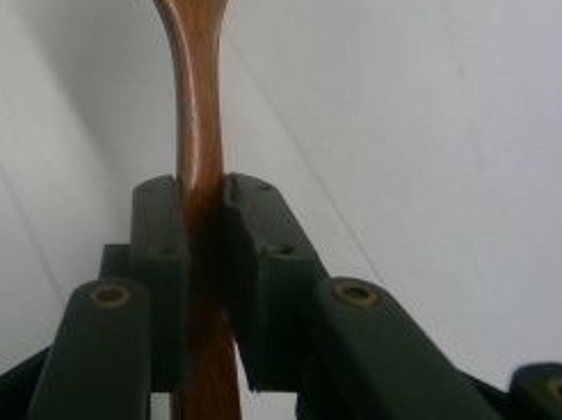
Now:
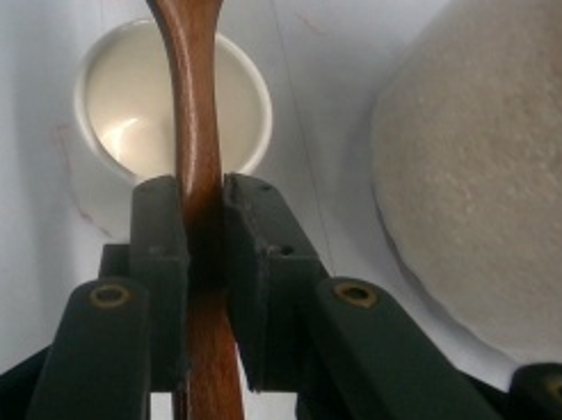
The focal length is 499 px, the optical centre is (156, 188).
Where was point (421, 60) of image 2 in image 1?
out of view
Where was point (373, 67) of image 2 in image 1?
out of view
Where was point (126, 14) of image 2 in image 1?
out of view
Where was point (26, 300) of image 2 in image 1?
out of view
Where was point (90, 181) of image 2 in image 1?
out of view
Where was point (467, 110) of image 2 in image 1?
out of view
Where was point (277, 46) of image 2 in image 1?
out of view
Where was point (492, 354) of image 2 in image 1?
out of view
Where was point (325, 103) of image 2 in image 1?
out of view
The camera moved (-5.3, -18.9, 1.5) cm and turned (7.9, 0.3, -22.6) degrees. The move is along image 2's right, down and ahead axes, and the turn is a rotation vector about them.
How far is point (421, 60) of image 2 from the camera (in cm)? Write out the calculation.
In image 1: out of view, so can't triangulate
Depth by eye ≈ 19.7 cm
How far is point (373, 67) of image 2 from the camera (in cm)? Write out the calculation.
In image 1: out of view, so can't triangulate
Depth by eye ≈ 26.3 cm
